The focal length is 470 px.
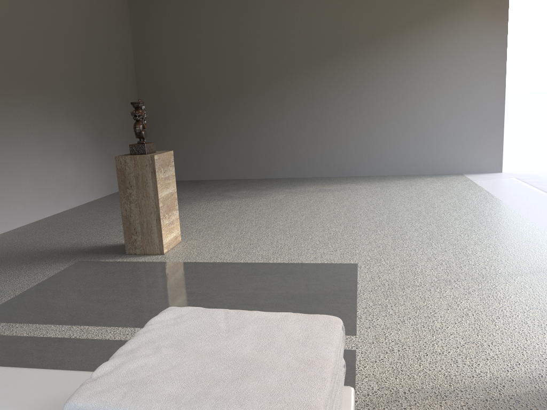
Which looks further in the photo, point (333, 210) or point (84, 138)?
point (84, 138)

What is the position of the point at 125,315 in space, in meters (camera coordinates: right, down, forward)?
(-0.73, 0.57, 2.33)

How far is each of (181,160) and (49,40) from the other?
2.46 metres

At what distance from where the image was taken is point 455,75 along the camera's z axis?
236 inches

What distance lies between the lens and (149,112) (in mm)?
6802

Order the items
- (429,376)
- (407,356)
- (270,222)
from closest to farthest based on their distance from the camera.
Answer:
1. (429,376)
2. (407,356)
3. (270,222)

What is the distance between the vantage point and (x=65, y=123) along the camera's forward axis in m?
5.13

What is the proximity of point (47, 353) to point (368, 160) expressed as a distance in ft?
16.6

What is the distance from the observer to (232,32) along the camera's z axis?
6.37 m

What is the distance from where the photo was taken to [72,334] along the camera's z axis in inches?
84.9

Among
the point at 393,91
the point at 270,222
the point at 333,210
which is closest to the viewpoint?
the point at 270,222

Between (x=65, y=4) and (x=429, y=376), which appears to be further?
(x=65, y=4)

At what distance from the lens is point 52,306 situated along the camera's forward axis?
2.50 m

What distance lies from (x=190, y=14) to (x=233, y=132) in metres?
1.68

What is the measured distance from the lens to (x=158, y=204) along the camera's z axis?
3237 millimetres

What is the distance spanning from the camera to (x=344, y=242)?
338 centimetres

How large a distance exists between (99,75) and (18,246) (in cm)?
282

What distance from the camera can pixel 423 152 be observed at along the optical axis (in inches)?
246

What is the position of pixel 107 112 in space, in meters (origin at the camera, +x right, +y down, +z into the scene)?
(-2.10, -1.10, 5.97)

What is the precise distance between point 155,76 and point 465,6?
417 centimetres

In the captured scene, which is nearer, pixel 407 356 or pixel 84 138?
pixel 407 356

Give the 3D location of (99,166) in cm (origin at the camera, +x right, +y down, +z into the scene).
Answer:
(-212, -41, 576)

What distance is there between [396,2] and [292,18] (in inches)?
52.2
